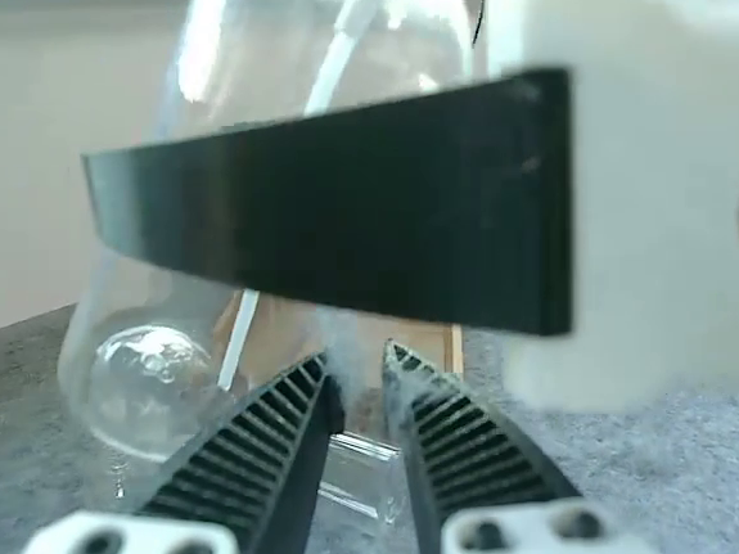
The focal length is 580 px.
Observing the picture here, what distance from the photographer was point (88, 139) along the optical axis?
438 millimetres

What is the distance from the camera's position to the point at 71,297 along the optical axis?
0.47 m

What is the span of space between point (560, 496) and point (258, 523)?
0.04m

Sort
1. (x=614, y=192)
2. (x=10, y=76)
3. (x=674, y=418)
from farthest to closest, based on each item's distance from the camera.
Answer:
(x=10, y=76), (x=674, y=418), (x=614, y=192)

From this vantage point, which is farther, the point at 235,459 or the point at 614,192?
the point at 235,459

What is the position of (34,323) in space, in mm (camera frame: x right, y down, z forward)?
(-263, 36, 452)

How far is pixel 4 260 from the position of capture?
427mm

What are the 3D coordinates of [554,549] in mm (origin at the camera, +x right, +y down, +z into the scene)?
(23, 34, 73)

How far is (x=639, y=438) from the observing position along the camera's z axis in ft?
1.06

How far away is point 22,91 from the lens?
400 millimetres

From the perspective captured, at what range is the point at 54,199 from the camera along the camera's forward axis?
1.431 ft

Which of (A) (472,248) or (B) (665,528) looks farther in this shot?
(B) (665,528)

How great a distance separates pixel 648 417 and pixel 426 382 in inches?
10.93

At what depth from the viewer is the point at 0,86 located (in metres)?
0.39

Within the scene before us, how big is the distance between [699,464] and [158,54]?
45.4cm

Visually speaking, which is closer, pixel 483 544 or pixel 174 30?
pixel 483 544

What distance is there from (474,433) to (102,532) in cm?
5.8

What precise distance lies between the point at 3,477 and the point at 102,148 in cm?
25.0

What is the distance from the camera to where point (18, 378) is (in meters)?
0.39

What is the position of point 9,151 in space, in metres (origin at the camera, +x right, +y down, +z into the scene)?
(-0.256, -0.090, 0.408)

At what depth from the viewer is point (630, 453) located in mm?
314

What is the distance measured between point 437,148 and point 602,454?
302mm

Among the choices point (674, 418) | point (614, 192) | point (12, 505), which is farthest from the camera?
point (674, 418)
